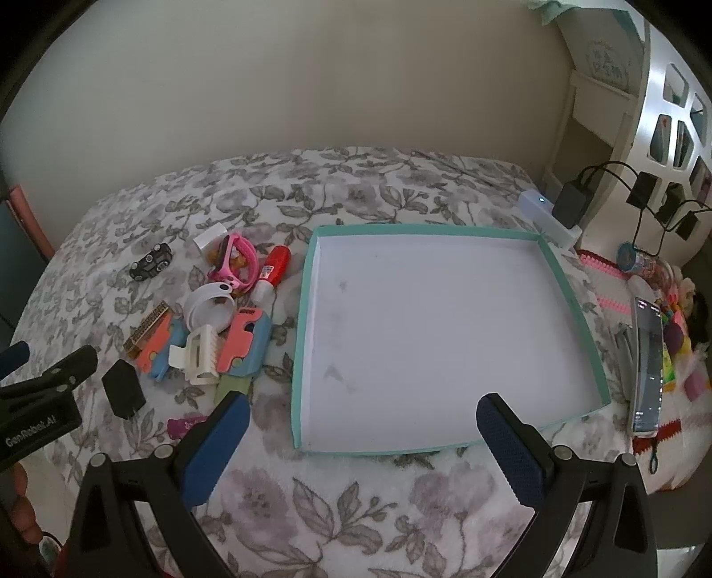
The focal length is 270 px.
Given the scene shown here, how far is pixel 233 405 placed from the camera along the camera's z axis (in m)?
0.089

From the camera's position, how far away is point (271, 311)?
0.274m

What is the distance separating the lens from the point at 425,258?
30.4 cm

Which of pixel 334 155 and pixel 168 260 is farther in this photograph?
pixel 334 155

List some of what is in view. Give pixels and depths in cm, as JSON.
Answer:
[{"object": "teal-rimmed tray", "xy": [297, 356], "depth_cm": 21.3}]

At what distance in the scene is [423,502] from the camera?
172mm

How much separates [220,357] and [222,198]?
316 millimetres

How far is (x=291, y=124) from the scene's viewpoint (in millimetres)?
478

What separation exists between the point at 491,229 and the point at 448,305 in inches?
4.68

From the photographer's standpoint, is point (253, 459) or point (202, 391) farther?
point (202, 391)

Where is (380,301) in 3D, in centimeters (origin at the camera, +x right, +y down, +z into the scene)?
(2.0, -1.2, 27.3)

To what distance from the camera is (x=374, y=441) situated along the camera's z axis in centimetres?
20.1

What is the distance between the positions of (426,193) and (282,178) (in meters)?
0.248

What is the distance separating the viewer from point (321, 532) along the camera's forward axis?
0.523ft

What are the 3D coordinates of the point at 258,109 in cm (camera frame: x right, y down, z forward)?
(-22.3, -44.6, 44.4)

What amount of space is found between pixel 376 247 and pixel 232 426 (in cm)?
26.5

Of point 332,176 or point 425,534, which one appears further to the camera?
point 332,176

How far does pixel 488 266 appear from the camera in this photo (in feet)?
0.974
